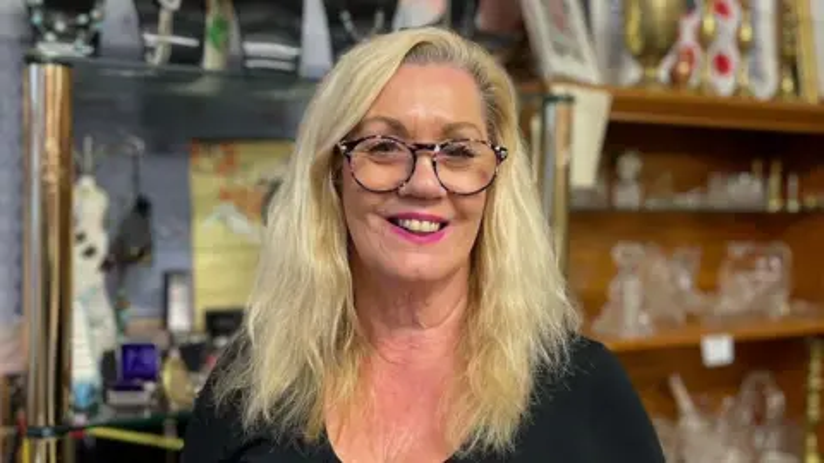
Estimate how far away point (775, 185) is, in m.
2.672
